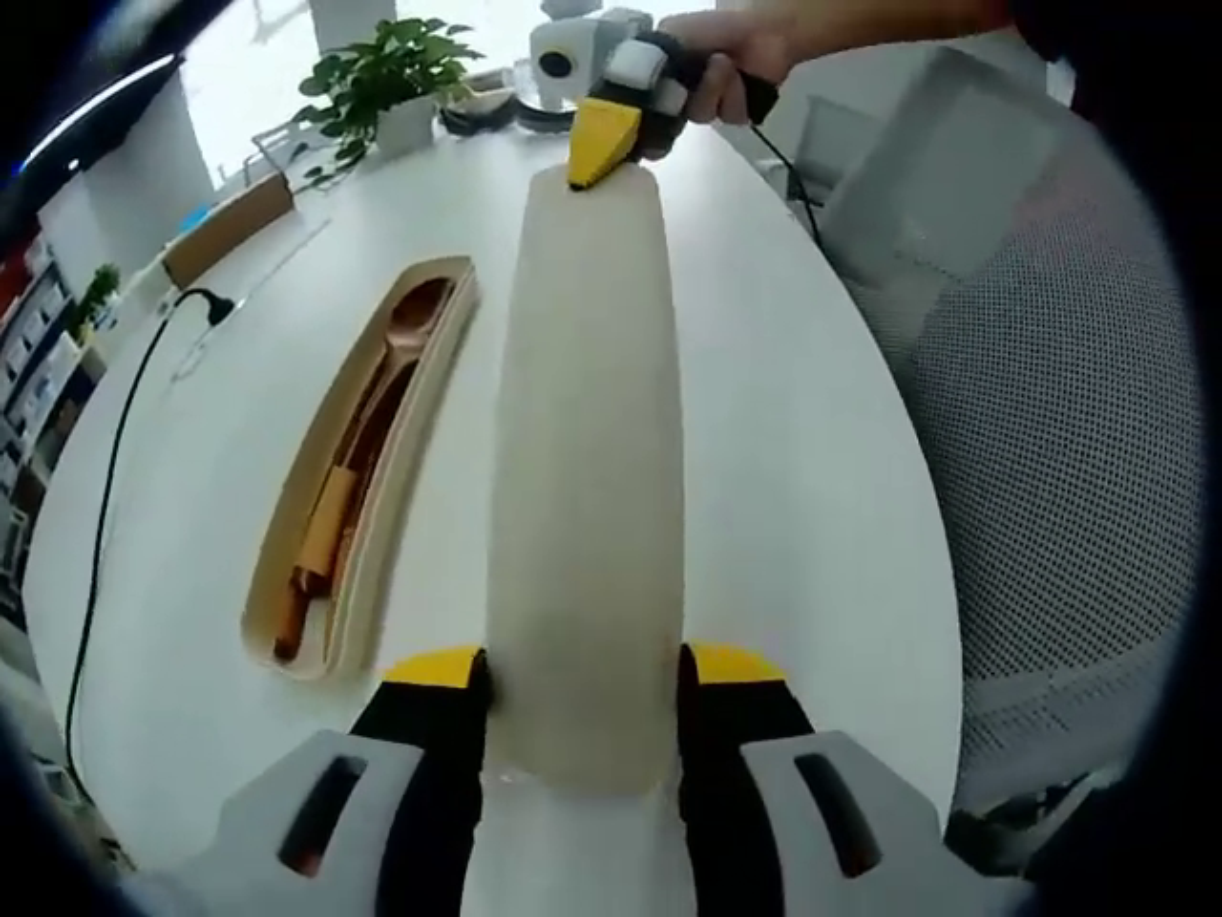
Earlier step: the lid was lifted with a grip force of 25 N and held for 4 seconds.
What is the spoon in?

an open cutlery case

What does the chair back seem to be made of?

mesh

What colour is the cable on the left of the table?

The cable is black.

would the long cream-coloured plastic case lid at x=581, y=478 be more than 1 inch across

Yes

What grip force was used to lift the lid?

The lid was lifted with a grip force of 25 N.

